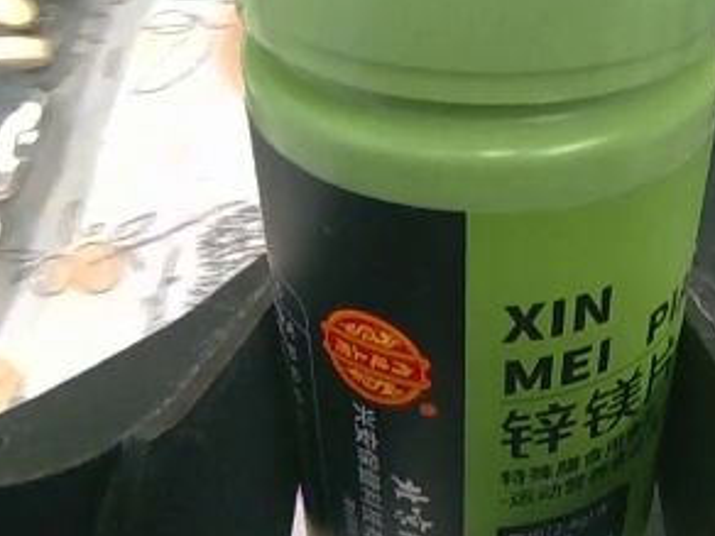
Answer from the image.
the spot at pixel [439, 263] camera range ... 86 millimeters
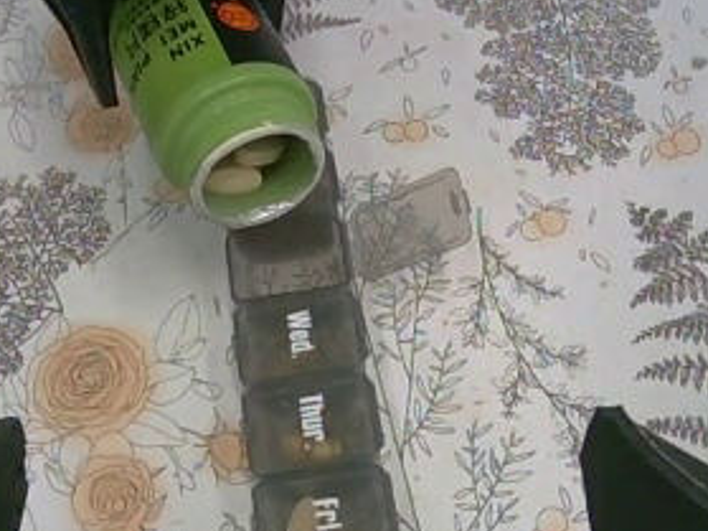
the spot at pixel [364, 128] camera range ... 371 millimeters
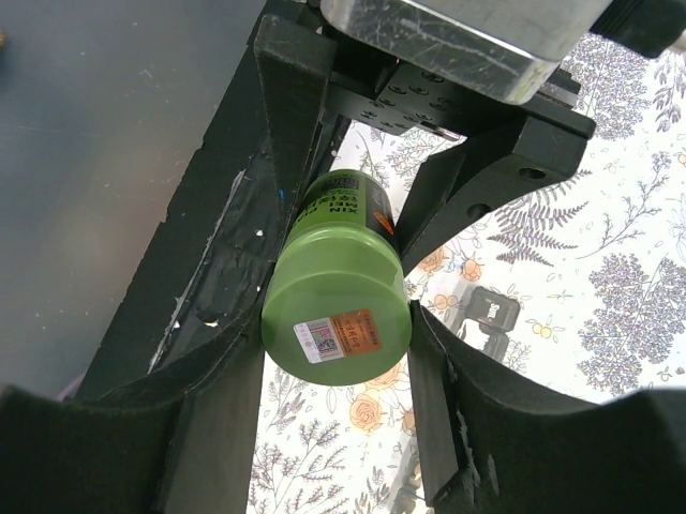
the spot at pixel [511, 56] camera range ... 68 millimeters
